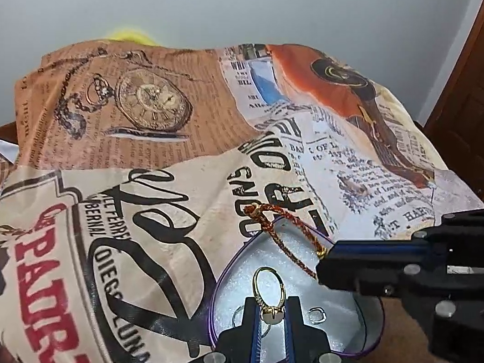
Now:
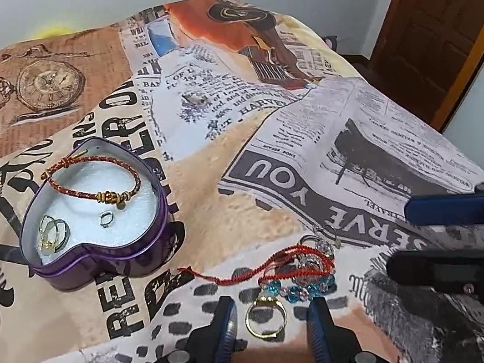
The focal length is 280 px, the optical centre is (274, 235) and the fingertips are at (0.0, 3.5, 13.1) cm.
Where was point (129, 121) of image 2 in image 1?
[290, 192]
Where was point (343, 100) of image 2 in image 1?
[459, 207]
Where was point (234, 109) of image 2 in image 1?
[397, 211]
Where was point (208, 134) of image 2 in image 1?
[376, 231]
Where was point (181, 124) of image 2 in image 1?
[347, 212]
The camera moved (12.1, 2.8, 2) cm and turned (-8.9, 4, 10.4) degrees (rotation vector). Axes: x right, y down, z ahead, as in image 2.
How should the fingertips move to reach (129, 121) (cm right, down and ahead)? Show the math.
Same point in image 1: (290, 192)
Lens distortion: too large to triangulate
Estimated depth: about 21.7 cm
Right of the camera: about -13.4 cm
Down from the camera: about -10.4 cm
From the fingertips = (right, down, depth) - fingertips = (-13.4, -10.4, 21.7) - (0.0, 3.5, 13.1) = (-13.4, -13.9, 8.6) cm
Would the fingertips close on that exact spot? no
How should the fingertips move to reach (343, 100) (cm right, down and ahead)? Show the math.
Same point in image 1: (459, 207)
Lens distortion: too large to triangulate
Estimated depth: about 27.0 cm
Right of the camera: about 7.4 cm
Down from the camera: about -14.5 cm
From the fingertips = (right, down, depth) - fingertips = (7.4, -14.5, 27.0) - (0.0, 3.5, 13.1) = (7.4, -18.0, 13.9) cm
Would the fingertips close on that exact spot? no
